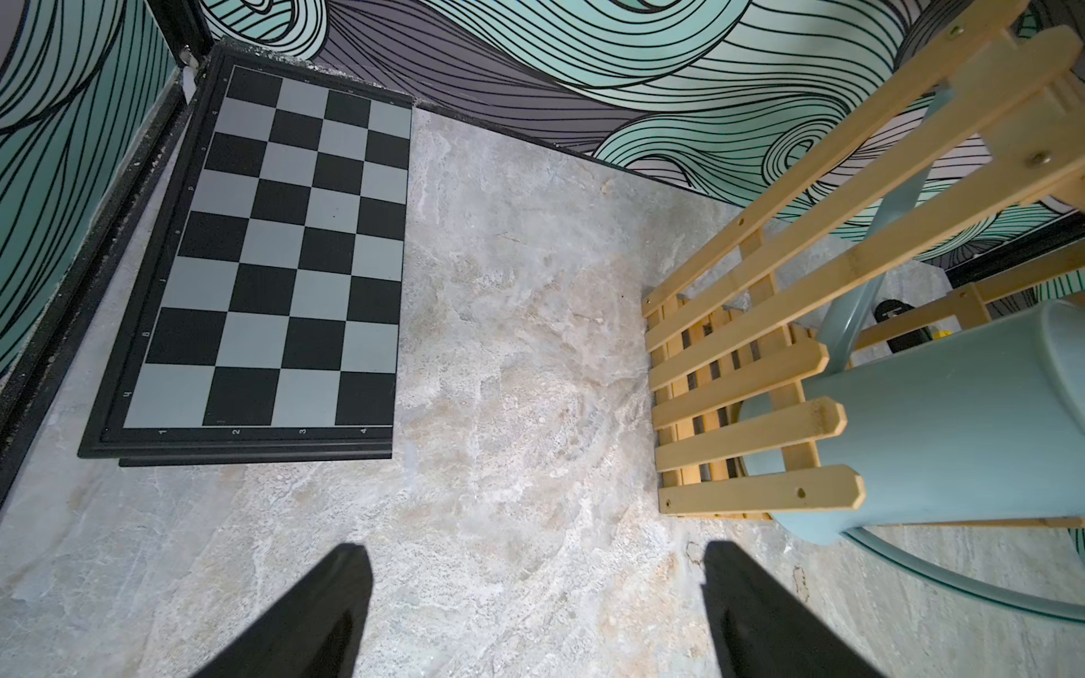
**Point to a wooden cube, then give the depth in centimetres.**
Wooden cube not visible.

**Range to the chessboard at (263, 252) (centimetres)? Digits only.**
27.2

